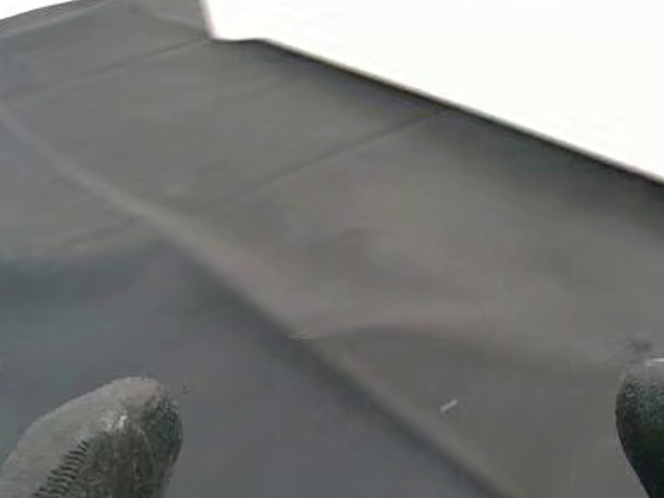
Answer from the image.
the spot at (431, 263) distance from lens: 10.6 inches
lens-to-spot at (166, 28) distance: 21.6 inches
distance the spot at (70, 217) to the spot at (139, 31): 10.6 inches
